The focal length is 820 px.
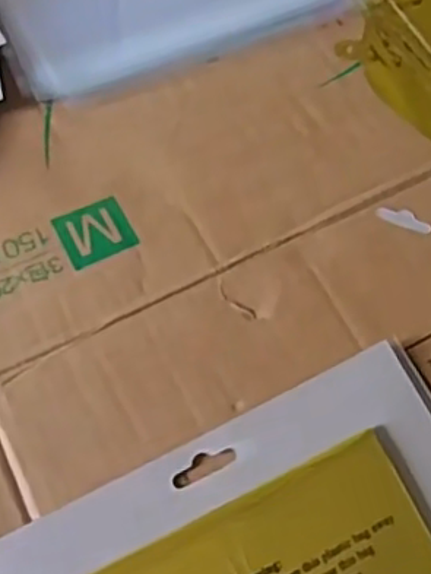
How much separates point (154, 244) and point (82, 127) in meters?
0.09

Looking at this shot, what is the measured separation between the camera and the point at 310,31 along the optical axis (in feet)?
1.55

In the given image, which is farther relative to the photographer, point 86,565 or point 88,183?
point 88,183

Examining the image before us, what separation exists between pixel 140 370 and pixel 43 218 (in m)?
0.10

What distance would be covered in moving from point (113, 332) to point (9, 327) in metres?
0.05

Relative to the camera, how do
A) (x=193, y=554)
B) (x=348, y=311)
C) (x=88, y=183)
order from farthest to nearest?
1. (x=88, y=183)
2. (x=348, y=311)
3. (x=193, y=554)

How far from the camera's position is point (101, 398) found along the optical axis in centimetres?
36.5

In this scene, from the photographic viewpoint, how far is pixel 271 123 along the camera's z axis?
0.44m

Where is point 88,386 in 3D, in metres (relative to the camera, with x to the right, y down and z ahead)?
(-0.055, 0.043, 0.367)

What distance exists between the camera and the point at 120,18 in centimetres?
48.0

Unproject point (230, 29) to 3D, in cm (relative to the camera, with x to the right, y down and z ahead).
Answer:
(0.9, -15.4, 47.9)

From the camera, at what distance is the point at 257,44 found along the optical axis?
0.47 m

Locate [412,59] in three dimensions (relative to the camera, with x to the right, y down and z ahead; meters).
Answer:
(0.115, -0.133, 0.461)

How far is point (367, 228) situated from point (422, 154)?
2.28 inches

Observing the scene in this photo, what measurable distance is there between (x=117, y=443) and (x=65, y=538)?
0.04 metres

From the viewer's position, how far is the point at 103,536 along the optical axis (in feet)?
1.09

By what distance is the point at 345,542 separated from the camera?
0.33 m

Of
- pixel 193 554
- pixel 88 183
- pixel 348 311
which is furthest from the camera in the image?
pixel 88 183

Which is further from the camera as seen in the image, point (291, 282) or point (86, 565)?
point (291, 282)

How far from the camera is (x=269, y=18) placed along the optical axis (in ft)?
1.58

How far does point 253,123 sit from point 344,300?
0.377 feet

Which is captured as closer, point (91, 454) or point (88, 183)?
point (91, 454)

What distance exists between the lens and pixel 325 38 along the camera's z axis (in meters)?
0.47
